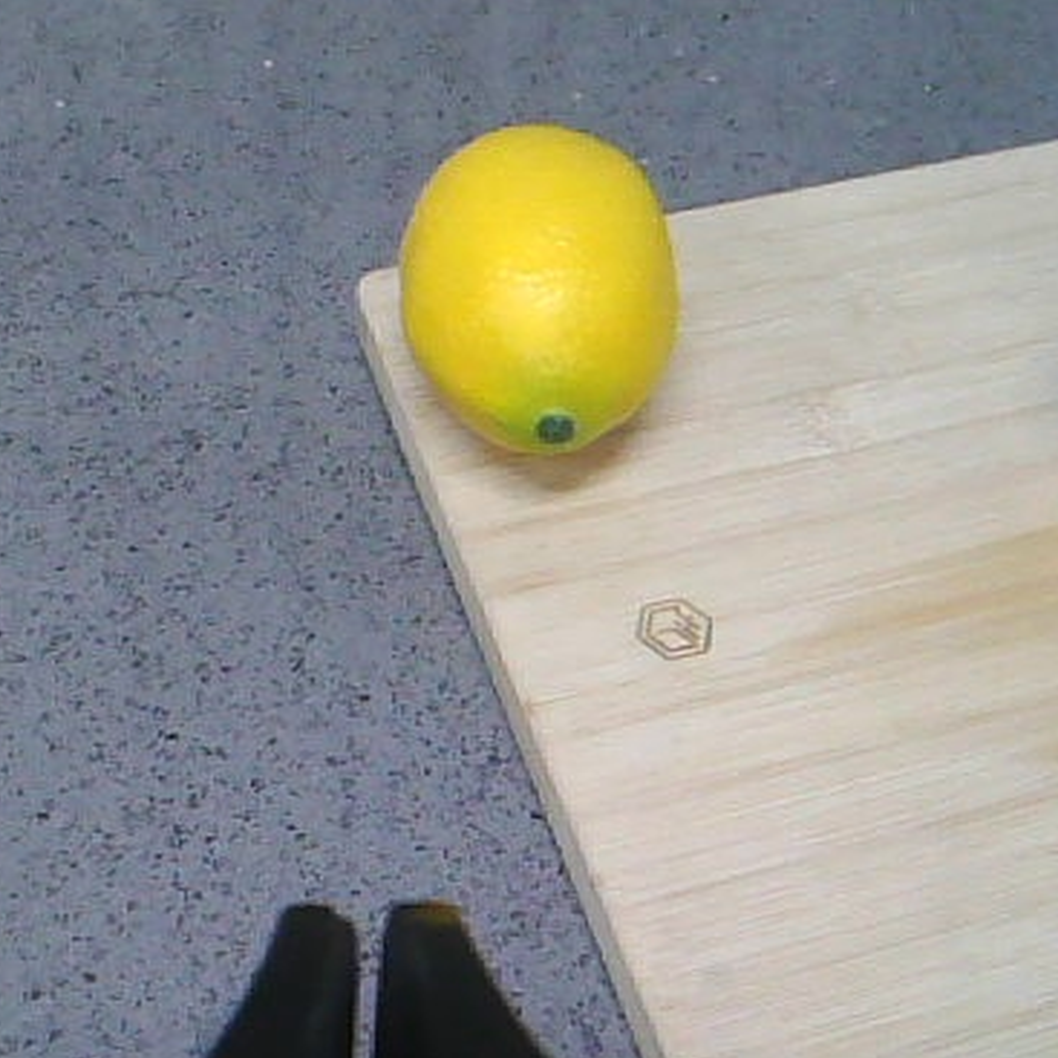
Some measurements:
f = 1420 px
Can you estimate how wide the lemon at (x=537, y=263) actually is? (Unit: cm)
6.2 cm

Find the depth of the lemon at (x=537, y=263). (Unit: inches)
12.2 in

